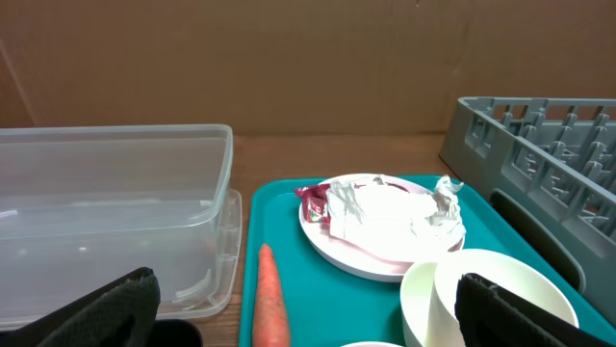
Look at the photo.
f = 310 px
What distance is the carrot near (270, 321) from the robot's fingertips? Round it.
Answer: Close to 16 cm.
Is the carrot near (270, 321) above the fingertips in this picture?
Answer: No.
